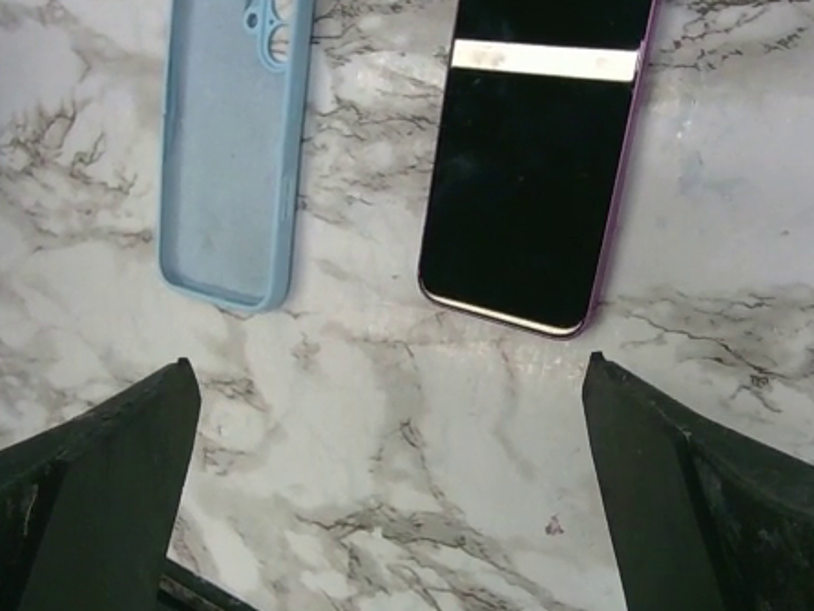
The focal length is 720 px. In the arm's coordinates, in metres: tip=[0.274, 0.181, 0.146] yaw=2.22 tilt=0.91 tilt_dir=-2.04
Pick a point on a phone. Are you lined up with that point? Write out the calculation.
Phone: pixel (553, 19)
Spot straight below the gripper: (565, 316)
Gap right in the image ≈ -0.003 m
Gap up in the image ≈ 0.102 m
Image right, in the arm's axes = (cos(yaw), sin(yaw)) = (cos(2.22), sin(2.22)) = (-0.605, 0.797)
Image up, in the arm's axes = (-sin(yaw), cos(yaw)) = (-0.797, -0.605)
Move = gap right * image right + gap up * image up = -0.003 * (-0.605, 0.797) + 0.102 * (-0.797, -0.605) = (-0.079, -0.064) m
Goal = tip + move = (0.274, 0.181) + (-0.079, -0.064) = (0.195, 0.117) m
Distance to move = sqrt((-0.079)^2 + (-0.064)^2) = 0.102 m
Lined up (within 0.02 m)? 0.102 >= 0.02, so no
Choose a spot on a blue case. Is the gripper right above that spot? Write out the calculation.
Blue case: pixel (234, 101)
Spot straight below the gripper: (565, 316)
Gap right in the image ≈ -0.153 m
Gap up in the image ≈ 0.090 m
Image right, in the arm's axes = (cos(yaw), sin(yaw)) = (cos(2.22), sin(2.22)) = (-0.605, 0.797)
Image up, in the arm's axes = (-sin(yaw), cos(yaw)) = (-0.797, -0.605)
Move = gap right * image right + gap up * image up = -0.153 * (-0.605, 0.797) + 0.090 * (-0.797, -0.605) = (0.021, -0.176) m
Goal = tip + move = (0.274, 0.181) + (0.021, -0.176) = (0.295, 0.005) m
Distance to move = sqrt(0.021^2 + (-0.176)^2) = 0.177 m
Lined up (within 0.02 m)? 0.177 >= 0.02, so no
